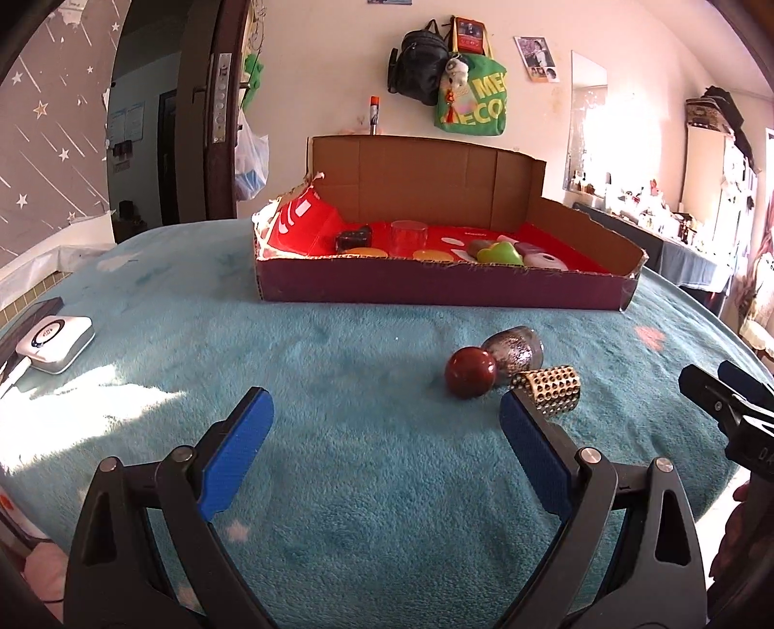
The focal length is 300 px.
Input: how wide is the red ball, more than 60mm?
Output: No
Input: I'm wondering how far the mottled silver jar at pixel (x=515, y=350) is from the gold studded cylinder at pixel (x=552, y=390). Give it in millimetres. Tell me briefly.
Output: ~33mm
